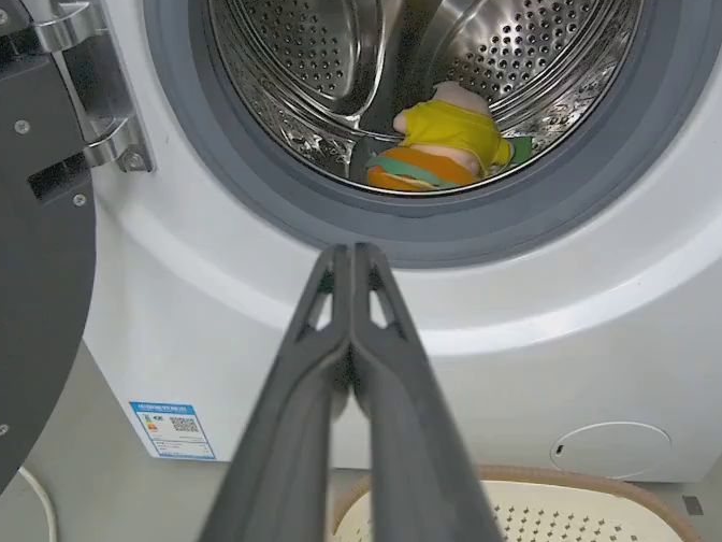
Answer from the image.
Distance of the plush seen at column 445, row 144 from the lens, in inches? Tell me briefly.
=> Roughly 21.3 inches from the viewpoint.
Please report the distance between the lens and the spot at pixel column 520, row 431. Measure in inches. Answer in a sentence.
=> Its depth is about 20.5 inches.
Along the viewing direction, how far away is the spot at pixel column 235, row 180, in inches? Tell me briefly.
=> Around 14.8 inches.
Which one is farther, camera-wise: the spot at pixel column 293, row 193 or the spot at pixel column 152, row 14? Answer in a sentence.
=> The spot at pixel column 293, row 193 is farther.
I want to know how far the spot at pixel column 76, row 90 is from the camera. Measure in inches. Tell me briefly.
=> 13.2 inches, roughly.
